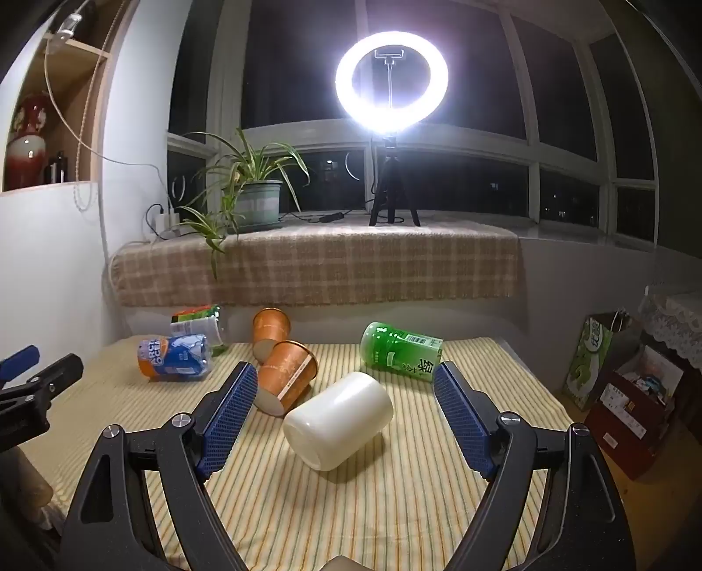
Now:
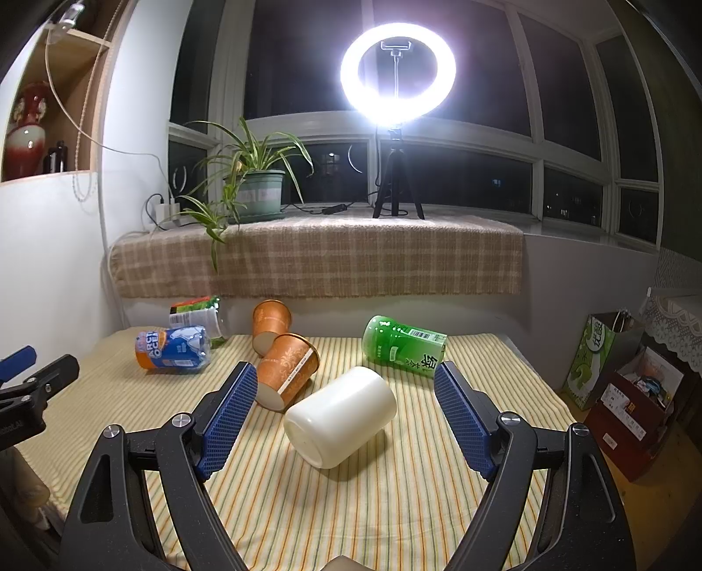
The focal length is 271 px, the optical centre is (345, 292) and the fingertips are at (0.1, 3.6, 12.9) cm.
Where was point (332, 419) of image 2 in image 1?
[331, 422]
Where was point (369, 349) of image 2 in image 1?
[366, 355]
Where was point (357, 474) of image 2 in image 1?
[356, 476]
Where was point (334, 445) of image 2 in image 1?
[332, 448]
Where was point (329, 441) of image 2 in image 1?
[328, 444]
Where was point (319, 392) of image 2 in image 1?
[318, 396]
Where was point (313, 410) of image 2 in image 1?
[311, 414]
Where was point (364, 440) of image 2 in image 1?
[362, 443]
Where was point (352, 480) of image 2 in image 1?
[351, 482]
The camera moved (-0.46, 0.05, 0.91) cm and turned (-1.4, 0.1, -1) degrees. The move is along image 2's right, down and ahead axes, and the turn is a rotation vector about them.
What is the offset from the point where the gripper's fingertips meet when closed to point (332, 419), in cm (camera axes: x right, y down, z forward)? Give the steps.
Same point in image 1: (331, 422)
Lens distortion: small
Corrected for the turn = (331, 422) rotated by (1.4, -0.1, 1) degrees = (329, 414)
Disparity in y = 414 - 419 = -5 px, too small to triangulate
Depth: about 21.3 cm
Right of the camera: about -1.1 cm
Down from the camera: about 10.9 cm
From the fingertips = (right, down, depth) - fingertips = (-1.1, 10.9, 21.3) - (0.1, 3.6, 12.9) = (-1.2, 7.3, 8.4) cm
Would closing now pinch that exact spot? no
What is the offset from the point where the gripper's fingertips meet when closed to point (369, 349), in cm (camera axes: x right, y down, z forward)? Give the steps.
Same point in image 1: (366, 355)
Lens distortion: small
Corrected for the turn = (366, 355) rotated by (1.4, -0.1, 1) degrees = (364, 348)
Disparity in x = 364 - 369 = -5 px, too small to triangulate
Depth: about 38.5 cm
Right of the camera: about 3.4 cm
Down from the camera: about 8.3 cm
From the fingertips = (right, down, depth) - fingertips = (3.4, 8.3, 38.5) - (0.1, 3.6, 12.9) = (3.3, 4.7, 25.6) cm
Would closing now pinch that exact spot? no
